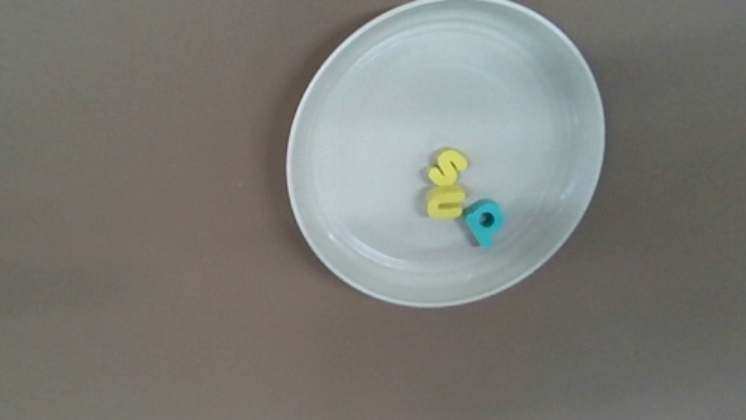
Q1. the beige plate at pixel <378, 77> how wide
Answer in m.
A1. Around 0.199 m across.

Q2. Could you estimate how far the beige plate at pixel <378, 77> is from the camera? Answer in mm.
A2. The beige plate at pixel <378, 77> sits about 349 mm away.

